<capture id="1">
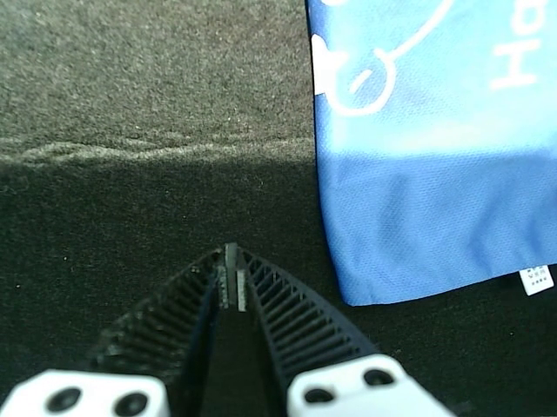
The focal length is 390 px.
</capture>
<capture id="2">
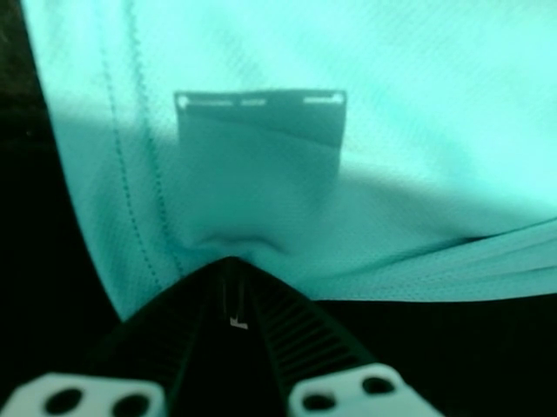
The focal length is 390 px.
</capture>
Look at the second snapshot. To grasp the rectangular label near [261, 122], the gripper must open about 48 millimetres.
